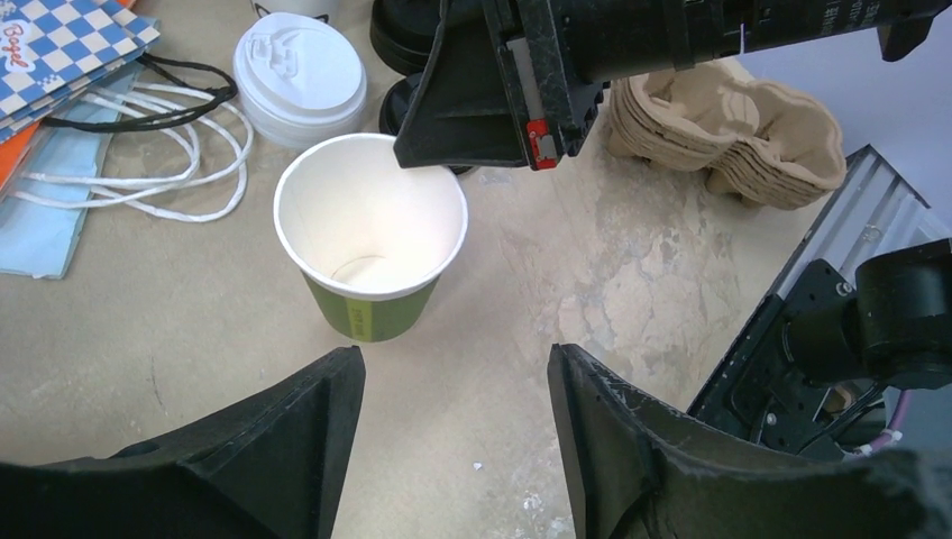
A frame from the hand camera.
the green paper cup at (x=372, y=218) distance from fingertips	6.1 inches
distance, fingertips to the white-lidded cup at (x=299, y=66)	11.1 inches
